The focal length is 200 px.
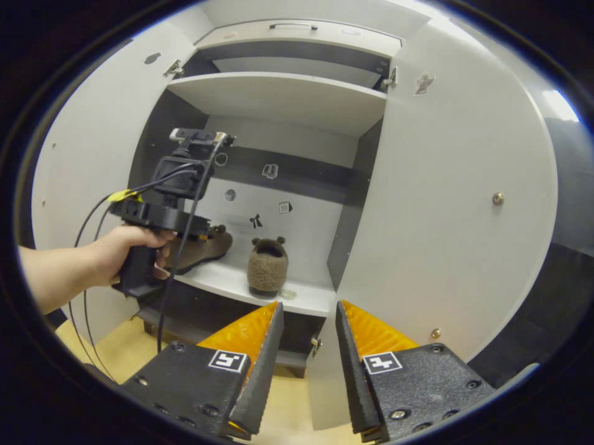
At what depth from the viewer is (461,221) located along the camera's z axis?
0.103 meters

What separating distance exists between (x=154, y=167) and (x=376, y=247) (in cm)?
52.8

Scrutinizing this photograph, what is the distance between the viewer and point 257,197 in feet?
1.915

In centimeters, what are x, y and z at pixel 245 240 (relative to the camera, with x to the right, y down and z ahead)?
(-16.0, 6.4, 60.5)

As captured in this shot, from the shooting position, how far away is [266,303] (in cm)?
32.9

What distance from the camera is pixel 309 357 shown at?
0.348 meters

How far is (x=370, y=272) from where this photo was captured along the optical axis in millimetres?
233

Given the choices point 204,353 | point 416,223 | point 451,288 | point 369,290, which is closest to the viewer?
point 204,353

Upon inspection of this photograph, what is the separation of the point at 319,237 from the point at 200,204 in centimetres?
40.3

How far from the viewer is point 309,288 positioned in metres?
0.413

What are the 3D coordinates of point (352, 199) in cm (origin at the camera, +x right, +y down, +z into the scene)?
(13.3, -6.2, 46.2)

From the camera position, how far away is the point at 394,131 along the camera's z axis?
0.235m

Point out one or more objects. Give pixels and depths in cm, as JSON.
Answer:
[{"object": "shoe cabinet", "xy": [278, 99], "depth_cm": 38.1}]

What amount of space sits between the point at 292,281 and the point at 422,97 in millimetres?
456

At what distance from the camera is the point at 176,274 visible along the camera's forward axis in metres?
0.329

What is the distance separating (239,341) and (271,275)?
9.82 inches

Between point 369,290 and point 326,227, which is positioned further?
point 326,227

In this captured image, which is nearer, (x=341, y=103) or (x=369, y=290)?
(x=369, y=290)
